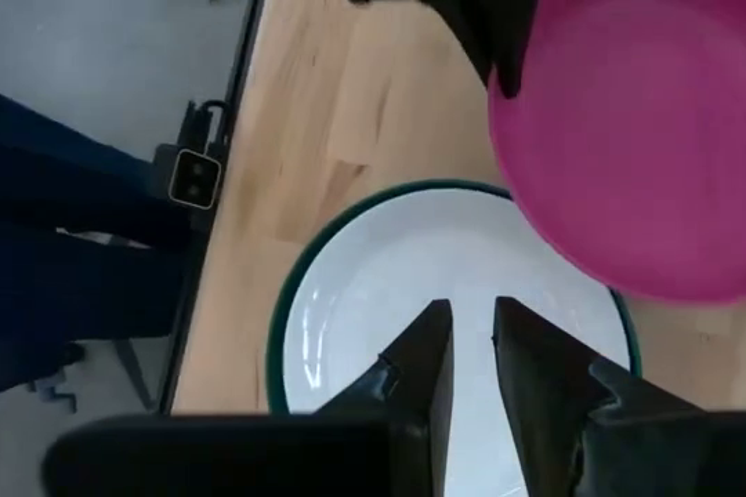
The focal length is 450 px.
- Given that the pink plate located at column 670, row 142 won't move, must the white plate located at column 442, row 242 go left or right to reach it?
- right
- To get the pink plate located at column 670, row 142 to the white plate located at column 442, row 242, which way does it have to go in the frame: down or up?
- down
